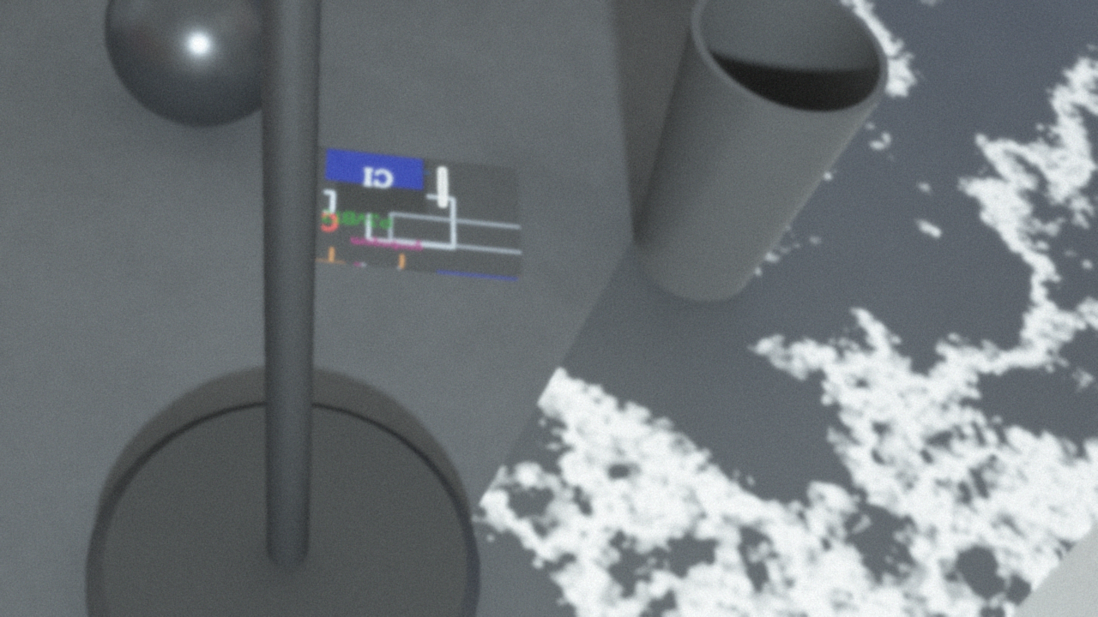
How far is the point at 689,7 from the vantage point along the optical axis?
618 millimetres

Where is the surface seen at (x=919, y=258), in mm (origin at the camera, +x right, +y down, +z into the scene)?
(149, -20, 553)

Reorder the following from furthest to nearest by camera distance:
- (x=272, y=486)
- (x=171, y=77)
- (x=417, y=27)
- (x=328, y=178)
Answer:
(x=417, y=27) > (x=328, y=178) > (x=171, y=77) > (x=272, y=486)

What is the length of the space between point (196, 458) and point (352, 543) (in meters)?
0.053

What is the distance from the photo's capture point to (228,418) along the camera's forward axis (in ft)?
1.376

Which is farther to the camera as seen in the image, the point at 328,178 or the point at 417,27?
the point at 417,27

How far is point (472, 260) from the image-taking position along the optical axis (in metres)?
0.500

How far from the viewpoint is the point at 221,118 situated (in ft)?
1.599

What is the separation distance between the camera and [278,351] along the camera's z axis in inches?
13.18

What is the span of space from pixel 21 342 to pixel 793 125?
25.4 cm

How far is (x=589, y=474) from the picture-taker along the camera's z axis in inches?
18.01

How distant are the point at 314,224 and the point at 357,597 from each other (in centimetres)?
13.0

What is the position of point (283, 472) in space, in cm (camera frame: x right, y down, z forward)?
(-7.1, 4.4, 36.5)

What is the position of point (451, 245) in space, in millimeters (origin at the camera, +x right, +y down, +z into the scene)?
(-36, -23, 503)

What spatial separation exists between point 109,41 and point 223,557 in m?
0.193

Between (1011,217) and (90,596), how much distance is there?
397mm

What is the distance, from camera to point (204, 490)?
1.322 ft

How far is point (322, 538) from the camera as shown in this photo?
0.402 meters

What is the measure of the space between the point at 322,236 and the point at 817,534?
7.93 inches

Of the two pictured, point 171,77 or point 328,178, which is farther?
point 328,178

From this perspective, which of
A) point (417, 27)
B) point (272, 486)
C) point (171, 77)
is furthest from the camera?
point (417, 27)

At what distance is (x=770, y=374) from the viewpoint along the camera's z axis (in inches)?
19.69
